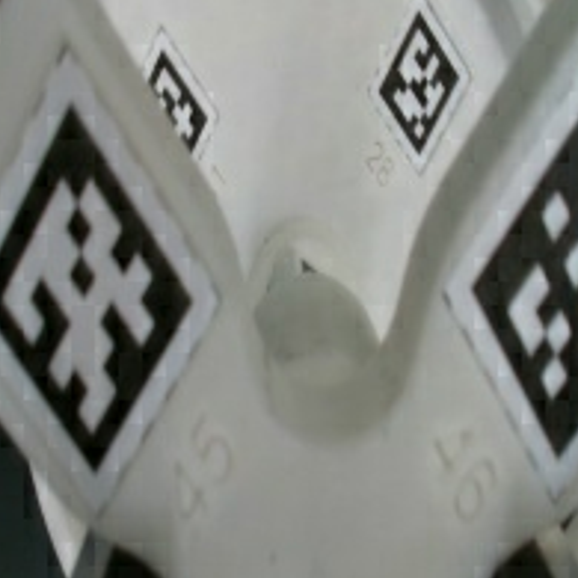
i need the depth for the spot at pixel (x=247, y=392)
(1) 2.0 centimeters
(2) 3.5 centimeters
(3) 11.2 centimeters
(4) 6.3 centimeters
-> 4
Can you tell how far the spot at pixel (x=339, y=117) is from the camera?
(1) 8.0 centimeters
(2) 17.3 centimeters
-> 2
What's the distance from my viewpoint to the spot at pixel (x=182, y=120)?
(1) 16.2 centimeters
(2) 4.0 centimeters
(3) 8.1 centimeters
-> 1
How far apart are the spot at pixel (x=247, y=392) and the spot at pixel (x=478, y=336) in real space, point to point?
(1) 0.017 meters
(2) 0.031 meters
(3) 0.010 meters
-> 2
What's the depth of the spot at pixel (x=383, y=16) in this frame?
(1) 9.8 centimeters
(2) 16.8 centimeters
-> 2
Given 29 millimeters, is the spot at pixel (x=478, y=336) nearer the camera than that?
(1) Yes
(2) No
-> 2
